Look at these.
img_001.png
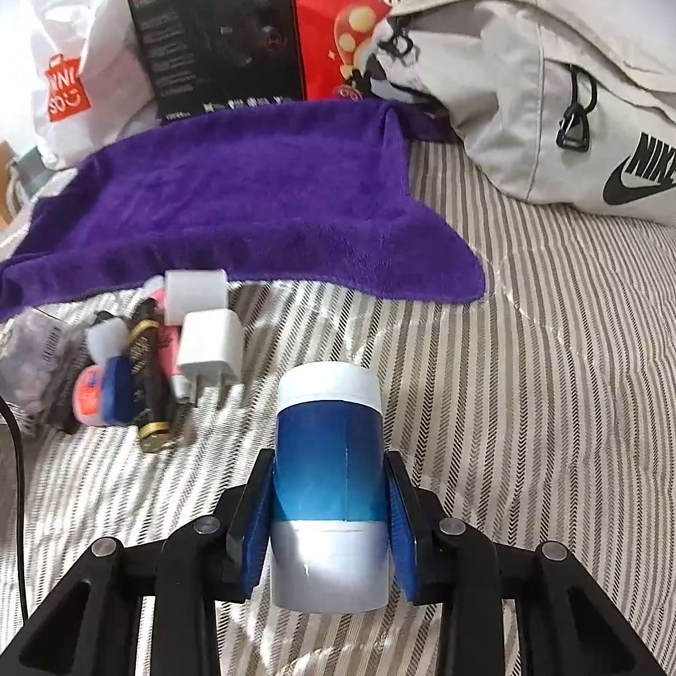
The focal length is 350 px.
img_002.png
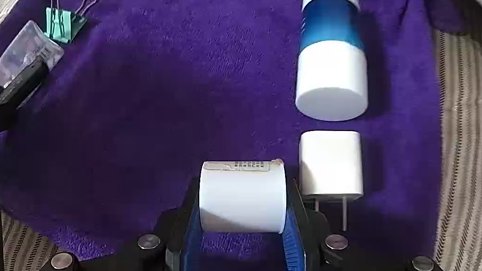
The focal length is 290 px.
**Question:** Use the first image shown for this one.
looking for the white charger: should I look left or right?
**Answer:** left

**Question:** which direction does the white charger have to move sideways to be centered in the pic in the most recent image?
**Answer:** left

